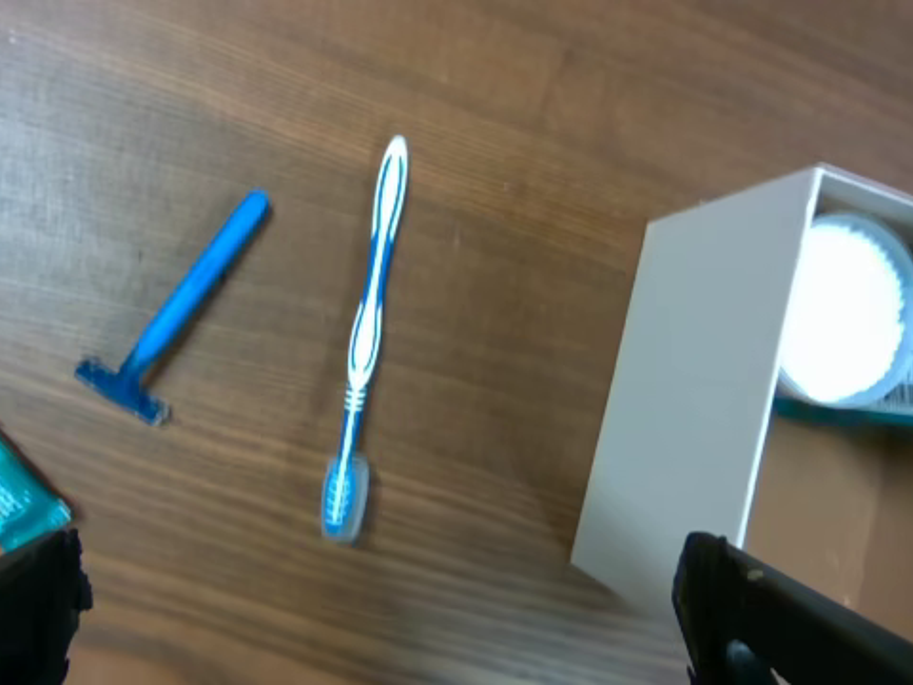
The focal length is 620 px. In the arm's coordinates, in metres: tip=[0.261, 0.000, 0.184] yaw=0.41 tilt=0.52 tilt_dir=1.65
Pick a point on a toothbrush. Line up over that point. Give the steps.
Toothbrush: pixel (347, 484)
Spot straight below the gripper: (301, 429)
Error right in the picture ≈ 0.019 m
Error up in the picture ≈ -0.022 m
Picture right, in the arm's axes = (cos(yaw), sin(yaw)) = (cos(0.41), sin(0.41)) = (0.917, 0.399)
Picture up, in the arm's axes = (-sin(yaw), cos(yaw)) = (-0.399, 0.917)
Move = error right × picture right + error up × picture up = 0.019 × (0.917, 0.399) + (-0.022) × (-0.399, 0.917) = (0.026, -0.013) m
Goal = tip + move = (0.261, 0.000) + (0.026, -0.013) = (0.287, -0.013) m
Distance to move = √(0.026² + (-0.013)²) = 0.029 m
Lined up before moving (within 0.02 m)? 0.029 ≥ 0.02, so no
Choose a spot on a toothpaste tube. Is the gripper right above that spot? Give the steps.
Toothpaste tube: pixel (16, 507)
Spot straight below the gripper: (301, 429)
Error right in the picture ≈ -0.119 m
Error up in the picture ≈ -0.031 m
Picture right, in the arm's axes = (cos(yaw), sin(yaw)) = (cos(0.41), sin(0.41)) = (0.917, 0.399)
Picture up, in the arm's axes = (-sin(yaw), cos(yaw)) = (-0.399, 0.917)
Move = error right × picture right + error up × picture up = -0.119 × (0.917, 0.399) + (-0.031) × (-0.399, 0.917) = (-0.097, -0.076) m
Goal = tip + move = (0.261, 0.000) + (-0.097, -0.076) = (0.164, -0.076) m
Distance to move = √((-0.097)² + (-0.076)²) = 0.123 m
Lined up (within 0.02 m)? 0.123 ≥ 0.02, so no
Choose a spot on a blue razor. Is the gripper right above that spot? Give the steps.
Blue razor: pixel (118, 383)
Spot straight below the gripper: (301, 429)
Error right in the picture ≈ -0.078 m
Error up in the picture ≈ 0.021 m
Picture right, in the arm's axes = (cos(yaw), sin(yaw)) = (cos(0.41), sin(0.41)) = (0.917, 0.399)
Picture up, in the arm's axes = (-sin(yaw), cos(yaw)) = (-0.399, 0.917)
Move = error right × picture right + error up × picture up = -0.078 × (0.917, 0.399) + 0.021 × (-0.399, 0.917) = (-0.080, -0.012) m
Goal = tip + move = (0.261, 0.000) + (-0.080, -0.012) = (0.181, -0.012) m
Distance to move = √((-0.080)² + (-0.012)²) = 0.081 m
Lined up (within 0.02 m)? 0.081 ≥ 0.02, so no
